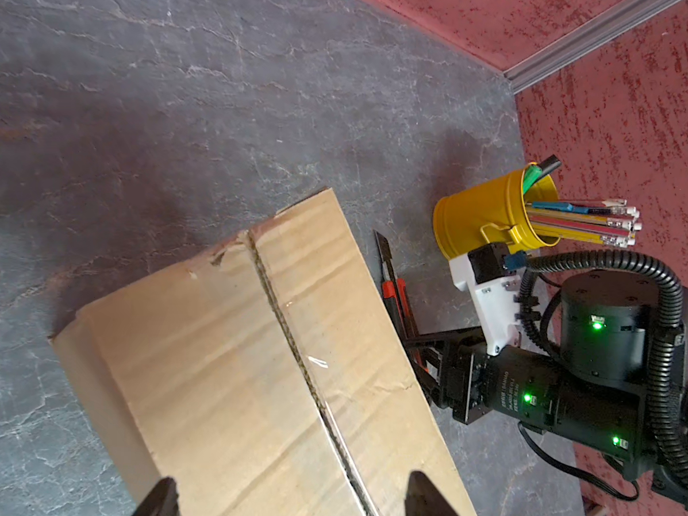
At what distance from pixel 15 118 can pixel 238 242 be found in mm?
218

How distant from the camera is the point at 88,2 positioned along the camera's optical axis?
292 millimetres

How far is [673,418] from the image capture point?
0.860ft

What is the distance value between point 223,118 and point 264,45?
101 mm

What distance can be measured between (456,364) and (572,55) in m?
0.635

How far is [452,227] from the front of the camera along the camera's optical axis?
516mm

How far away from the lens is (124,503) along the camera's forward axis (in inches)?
9.55

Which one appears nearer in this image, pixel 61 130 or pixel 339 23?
pixel 61 130

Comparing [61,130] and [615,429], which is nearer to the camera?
[61,130]

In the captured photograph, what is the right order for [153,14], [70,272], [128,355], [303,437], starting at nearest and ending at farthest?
[128,355] → [303,437] → [70,272] → [153,14]

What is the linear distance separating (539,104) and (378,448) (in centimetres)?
78.4

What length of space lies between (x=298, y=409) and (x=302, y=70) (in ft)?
1.214

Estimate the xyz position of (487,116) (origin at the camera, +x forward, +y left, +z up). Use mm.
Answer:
(691, -229, 216)

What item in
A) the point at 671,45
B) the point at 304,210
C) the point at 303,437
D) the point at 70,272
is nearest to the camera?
the point at 303,437

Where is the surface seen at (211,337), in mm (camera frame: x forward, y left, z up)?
(144, 52, -29)

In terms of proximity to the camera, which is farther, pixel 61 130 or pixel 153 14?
pixel 153 14

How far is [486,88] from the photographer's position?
2.319ft

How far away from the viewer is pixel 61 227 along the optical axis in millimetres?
250

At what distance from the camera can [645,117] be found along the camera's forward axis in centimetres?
68.1

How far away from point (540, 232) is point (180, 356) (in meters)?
0.455

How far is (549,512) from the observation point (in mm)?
589

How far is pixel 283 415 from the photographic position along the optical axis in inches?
6.24

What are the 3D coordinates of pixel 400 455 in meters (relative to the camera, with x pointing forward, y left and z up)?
(0.197, -0.027, -0.093)
